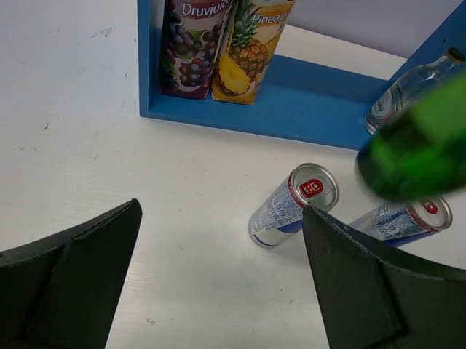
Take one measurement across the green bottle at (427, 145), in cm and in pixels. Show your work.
Physical size ~ 6.5 cm
Endpoints: (404, 113), (459, 188)
Apparent size = sqrt((459 - 404)**2 + (188 - 113)**2) = 93 px
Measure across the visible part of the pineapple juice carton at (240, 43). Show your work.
Physical size ~ 7.0 cm
Endpoints: (223, 37), (271, 56)
Apparent size = sqrt((271 - 223)**2 + (56 - 37)**2) = 52 px
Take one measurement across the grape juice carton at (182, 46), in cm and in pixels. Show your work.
Physical size ~ 7.3 cm
Endpoints: (161, 44), (218, 50)
Apparent size = sqrt((218 - 161)**2 + (50 - 44)**2) = 57 px
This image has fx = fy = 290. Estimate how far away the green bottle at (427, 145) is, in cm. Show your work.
Depth = focal length * physical size / apparent size = 290 * 6.5 / 93 = 20.3 cm
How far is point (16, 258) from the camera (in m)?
0.074
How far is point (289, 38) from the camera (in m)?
0.615
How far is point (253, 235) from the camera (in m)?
0.366
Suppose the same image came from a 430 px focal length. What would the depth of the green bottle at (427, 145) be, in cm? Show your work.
Depth = focal length * physical size / apparent size = 430 * 6.5 / 93 = 30.1 cm
